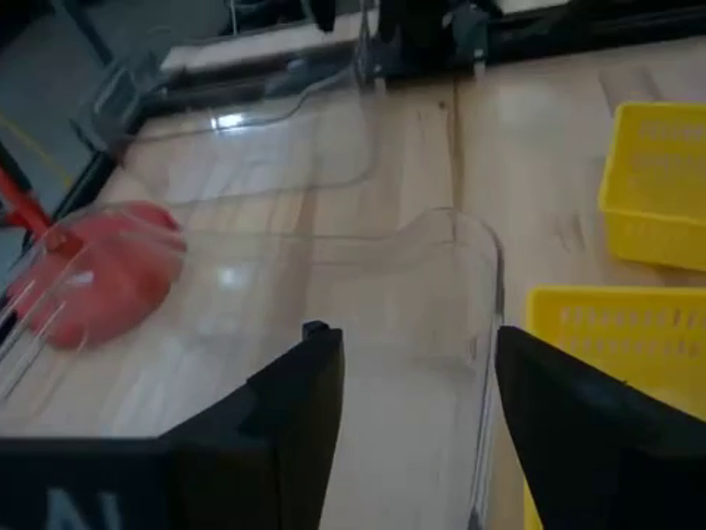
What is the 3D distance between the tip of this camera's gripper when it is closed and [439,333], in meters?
0.219

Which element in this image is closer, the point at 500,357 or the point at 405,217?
the point at 500,357

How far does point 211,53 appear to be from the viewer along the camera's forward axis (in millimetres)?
674

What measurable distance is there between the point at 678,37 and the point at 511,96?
18.6cm

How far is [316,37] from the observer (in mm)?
633

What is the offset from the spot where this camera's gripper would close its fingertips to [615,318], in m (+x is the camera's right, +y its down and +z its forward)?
(0.129, 0.010, 0.147)

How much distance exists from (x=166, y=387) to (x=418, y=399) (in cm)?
18.3

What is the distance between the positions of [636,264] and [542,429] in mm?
286

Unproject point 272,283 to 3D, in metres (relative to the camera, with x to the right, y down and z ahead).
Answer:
(-0.064, 0.015, 0.389)

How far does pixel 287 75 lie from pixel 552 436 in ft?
1.892

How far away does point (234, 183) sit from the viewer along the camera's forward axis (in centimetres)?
48.9

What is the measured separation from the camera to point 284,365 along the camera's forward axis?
0.272 ft

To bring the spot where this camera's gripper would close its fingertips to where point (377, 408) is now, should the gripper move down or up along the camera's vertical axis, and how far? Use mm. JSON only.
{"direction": "down", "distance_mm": 70}

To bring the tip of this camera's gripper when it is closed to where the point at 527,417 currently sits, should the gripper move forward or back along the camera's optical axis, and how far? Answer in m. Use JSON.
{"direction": "back", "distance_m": 0.021}

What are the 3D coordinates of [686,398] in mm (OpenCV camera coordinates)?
(187, 75, 253)

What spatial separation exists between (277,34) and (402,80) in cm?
23.8

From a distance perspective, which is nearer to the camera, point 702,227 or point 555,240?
point 702,227

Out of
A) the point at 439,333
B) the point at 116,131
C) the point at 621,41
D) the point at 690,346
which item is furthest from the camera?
the point at 116,131

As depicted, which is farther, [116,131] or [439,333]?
[116,131]

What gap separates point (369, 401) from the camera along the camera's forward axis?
30.4 centimetres

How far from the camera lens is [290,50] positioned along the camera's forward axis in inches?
24.59

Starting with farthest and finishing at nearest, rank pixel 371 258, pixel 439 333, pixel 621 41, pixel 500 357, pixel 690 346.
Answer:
pixel 621 41 > pixel 371 258 > pixel 439 333 > pixel 690 346 > pixel 500 357

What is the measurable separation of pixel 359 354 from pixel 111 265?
0.234 m

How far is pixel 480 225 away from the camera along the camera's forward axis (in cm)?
37.5

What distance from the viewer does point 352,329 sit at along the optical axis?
34.3 cm

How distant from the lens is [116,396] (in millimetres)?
357

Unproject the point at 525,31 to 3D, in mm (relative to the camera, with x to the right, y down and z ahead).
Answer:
(185, -250, 498)
